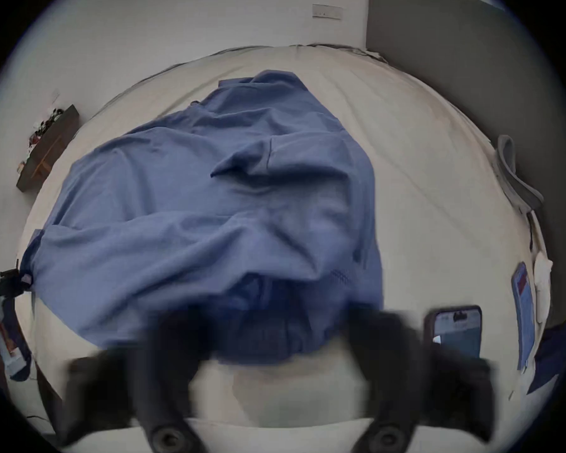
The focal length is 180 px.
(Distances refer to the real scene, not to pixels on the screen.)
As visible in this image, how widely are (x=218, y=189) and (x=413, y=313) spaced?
19.1 centimetres

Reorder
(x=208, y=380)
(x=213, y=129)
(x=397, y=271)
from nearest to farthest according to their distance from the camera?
(x=208, y=380)
(x=397, y=271)
(x=213, y=129)

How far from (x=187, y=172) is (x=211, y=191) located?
0.048m

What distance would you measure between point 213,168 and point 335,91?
10.77 inches

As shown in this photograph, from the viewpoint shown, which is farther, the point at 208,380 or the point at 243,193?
the point at 243,193

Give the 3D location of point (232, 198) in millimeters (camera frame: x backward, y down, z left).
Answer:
(-146, -24, 42)

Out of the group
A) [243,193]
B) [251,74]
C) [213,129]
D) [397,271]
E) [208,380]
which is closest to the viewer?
[208,380]

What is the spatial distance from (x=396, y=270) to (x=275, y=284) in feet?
0.305

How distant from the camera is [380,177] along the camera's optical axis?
15.9cm

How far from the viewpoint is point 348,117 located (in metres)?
0.213

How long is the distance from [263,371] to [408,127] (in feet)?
1.133

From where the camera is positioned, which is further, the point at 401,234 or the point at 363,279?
the point at 401,234

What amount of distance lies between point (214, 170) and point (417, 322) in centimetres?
21.9

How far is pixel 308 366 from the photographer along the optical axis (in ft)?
0.300

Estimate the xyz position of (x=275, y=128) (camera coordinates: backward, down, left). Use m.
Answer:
(-0.185, -0.112, 0.008)

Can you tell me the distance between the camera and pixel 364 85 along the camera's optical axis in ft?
0.942

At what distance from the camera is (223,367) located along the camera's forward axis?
0.090 m

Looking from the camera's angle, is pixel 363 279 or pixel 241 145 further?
pixel 241 145

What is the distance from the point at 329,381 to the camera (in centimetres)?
8.5

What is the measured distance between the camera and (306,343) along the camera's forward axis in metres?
0.094

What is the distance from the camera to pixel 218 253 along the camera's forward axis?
10.9 cm

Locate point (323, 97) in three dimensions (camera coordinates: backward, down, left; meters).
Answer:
(-0.245, -0.215, -0.068)

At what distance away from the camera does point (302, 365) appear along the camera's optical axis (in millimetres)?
92
